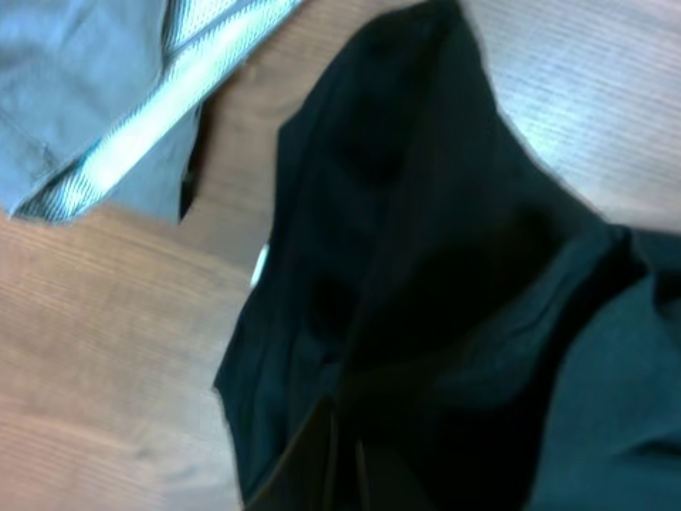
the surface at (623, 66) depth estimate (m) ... 0.243
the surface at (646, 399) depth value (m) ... 0.268
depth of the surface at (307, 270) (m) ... 0.281
